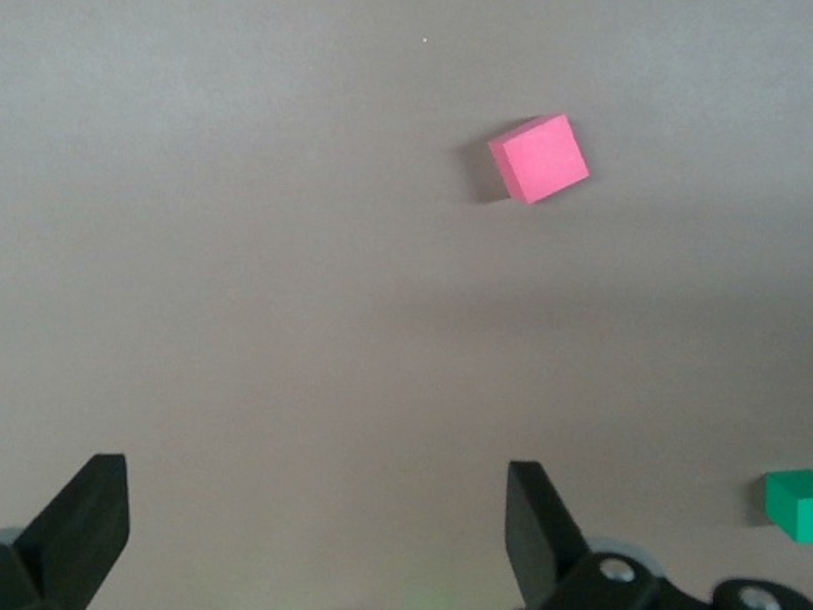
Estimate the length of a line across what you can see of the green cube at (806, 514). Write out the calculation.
Actual size ≈ 7.1 cm
Edges: (806, 470), (806, 542)
Apparent size = 542 - 470 = 72 px
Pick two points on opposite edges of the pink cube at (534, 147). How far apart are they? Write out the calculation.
Actual size ≈ 6.4 cm
Edges: (525, 124), (553, 192)
Apparent size = sqrt((553 - 525)^2 + (192 - 124)^2) = 74 px
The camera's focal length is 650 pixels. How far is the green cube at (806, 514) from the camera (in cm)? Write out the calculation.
Distance = focal length * actual size / apparent size = 650 * 7.1 / 72 = 64.1 cm
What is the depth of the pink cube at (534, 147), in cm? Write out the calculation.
Distance = focal length * actual size / apparent size = 650 * 6.4 / 74 = 56.2 cm
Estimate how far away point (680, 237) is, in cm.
63.4
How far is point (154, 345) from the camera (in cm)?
65.4
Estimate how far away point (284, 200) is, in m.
0.626
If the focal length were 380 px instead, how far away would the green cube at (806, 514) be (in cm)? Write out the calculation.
Distance = focal length * actual size / apparent size = 380 * 7.1 / 72 = 37.5 cm
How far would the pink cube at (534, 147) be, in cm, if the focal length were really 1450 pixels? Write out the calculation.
Distance = focal length * actual size / apparent size = 1450 * 6.4 / 74 = 125.4 cm
